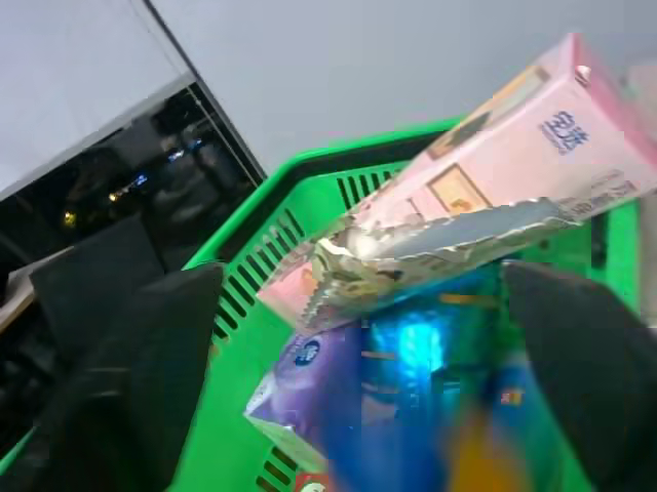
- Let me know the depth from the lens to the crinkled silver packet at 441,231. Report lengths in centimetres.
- About 17.7 centimetres.
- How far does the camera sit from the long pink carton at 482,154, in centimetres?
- About 16.5 centimetres.
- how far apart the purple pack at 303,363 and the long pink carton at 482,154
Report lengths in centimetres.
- About 16.2 centimetres.
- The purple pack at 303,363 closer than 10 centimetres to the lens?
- No.
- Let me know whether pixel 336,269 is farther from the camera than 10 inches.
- No.
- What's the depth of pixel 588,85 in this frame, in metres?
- About 0.137 metres.
